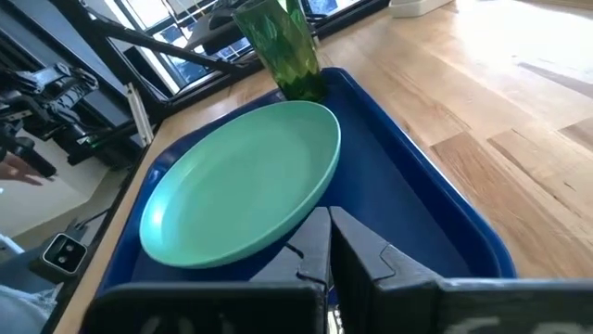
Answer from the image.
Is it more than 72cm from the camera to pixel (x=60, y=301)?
No.
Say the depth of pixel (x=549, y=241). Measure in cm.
About 19.3cm from the camera.
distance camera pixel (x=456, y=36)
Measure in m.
0.437m.
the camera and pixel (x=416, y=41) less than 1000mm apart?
Yes.
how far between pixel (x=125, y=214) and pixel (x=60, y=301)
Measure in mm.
About 136mm apart.
